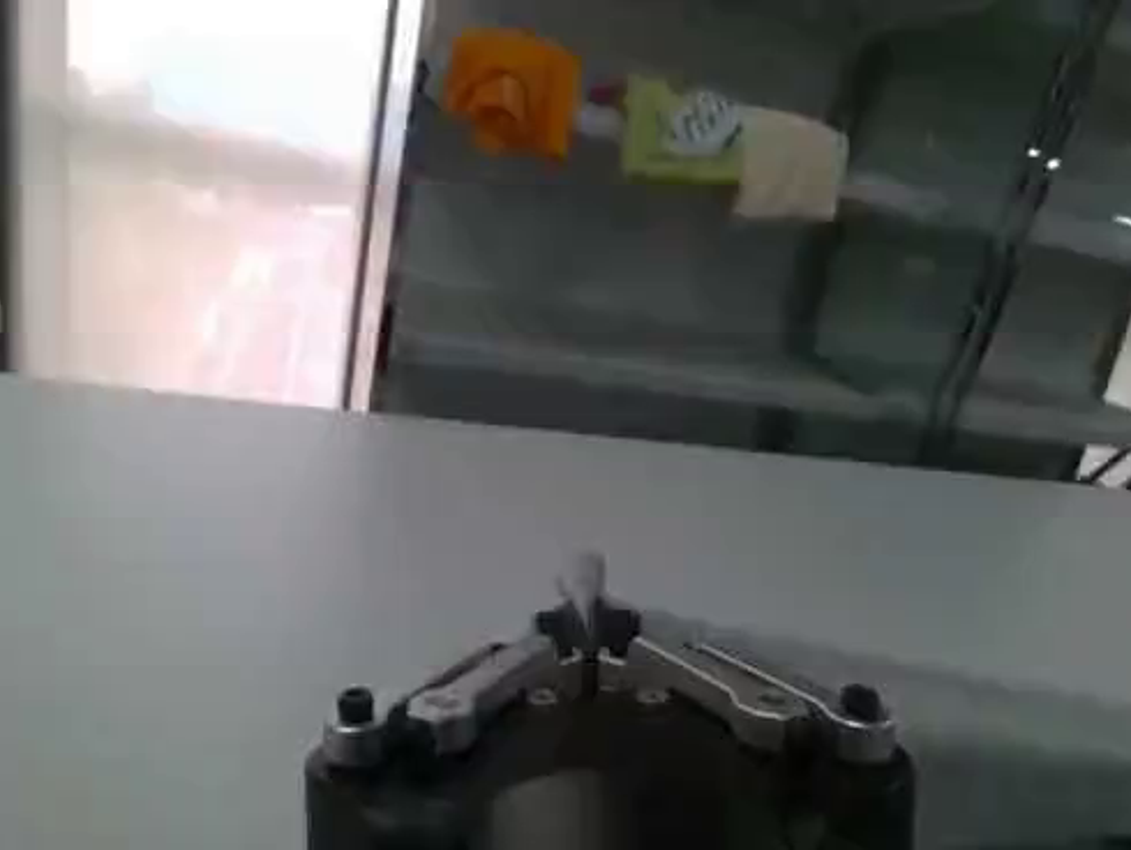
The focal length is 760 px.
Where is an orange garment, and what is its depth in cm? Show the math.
Pixel: (513, 84)
Endpoints: (446, 85), (575, 98)
Size in the image = sqrt((575 - 446)**2 + (98 - 85)**2) = 130 px
Real size ~ 17.5 cm
Distance = focal length * real size / size in the image = 760 * 17.5 / 130 = 102.3 cm
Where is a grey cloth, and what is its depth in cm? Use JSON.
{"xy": [1051, 768], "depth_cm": 34.2}
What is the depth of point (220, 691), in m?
0.29
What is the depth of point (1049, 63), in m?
1.14
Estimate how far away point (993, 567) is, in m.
0.55
